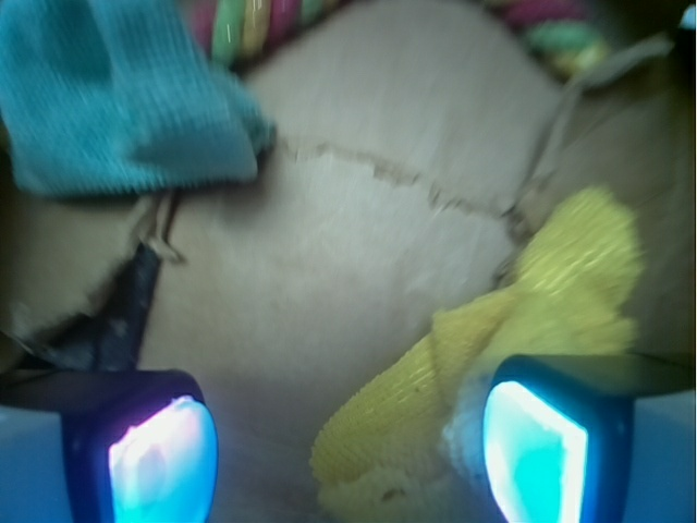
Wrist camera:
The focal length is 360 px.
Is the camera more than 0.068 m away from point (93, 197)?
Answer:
Yep.
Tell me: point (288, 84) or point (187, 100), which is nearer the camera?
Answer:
Point (187, 100).
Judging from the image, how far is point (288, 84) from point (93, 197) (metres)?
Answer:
0.076 m.
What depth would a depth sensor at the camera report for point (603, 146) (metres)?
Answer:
0.102 m.
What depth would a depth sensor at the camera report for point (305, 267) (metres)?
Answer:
0.113 m.
